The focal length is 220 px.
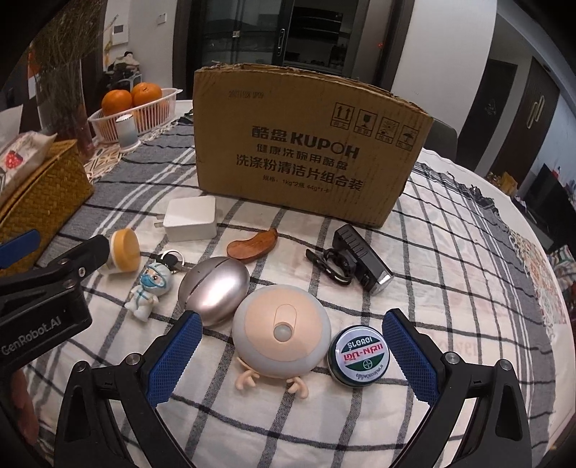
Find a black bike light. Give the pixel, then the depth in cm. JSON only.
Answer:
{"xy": [360, 259], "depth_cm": 19.4}

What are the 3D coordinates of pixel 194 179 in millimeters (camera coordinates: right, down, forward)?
(-134, -94, 277)

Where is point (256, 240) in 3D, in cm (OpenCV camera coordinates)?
(-3.3, -0.7, 20.7)

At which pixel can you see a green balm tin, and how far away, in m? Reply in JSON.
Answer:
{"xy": [360, 351], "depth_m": 0.144}

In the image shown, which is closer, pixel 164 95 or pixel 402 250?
pixel 402 250

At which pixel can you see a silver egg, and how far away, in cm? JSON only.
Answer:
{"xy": [214, 284], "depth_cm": 15.4}

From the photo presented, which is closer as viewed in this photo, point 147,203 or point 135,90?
point 147,203

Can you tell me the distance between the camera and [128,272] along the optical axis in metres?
0.173

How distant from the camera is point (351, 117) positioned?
16.4cm

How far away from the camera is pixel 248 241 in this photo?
0.206 m

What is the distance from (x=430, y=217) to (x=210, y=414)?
37.6cm

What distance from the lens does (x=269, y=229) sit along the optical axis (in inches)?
9.25

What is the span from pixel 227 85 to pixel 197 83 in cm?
3.3

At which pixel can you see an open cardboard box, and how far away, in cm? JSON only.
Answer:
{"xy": [310, 144], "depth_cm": 19.1}

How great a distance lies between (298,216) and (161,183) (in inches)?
7.84

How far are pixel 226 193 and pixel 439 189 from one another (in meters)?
0.422

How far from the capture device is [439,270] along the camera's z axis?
0.233 metres

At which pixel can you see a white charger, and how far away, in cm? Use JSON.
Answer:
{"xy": [191, 218], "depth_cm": 20.1}

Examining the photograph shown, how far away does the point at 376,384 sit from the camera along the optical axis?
5.66 inches

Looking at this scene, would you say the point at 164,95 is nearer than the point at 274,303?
No

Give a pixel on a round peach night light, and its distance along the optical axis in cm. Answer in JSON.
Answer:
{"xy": [281, 329], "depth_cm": 13.5}

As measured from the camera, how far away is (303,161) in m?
0.206

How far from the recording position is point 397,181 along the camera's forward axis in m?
0.202
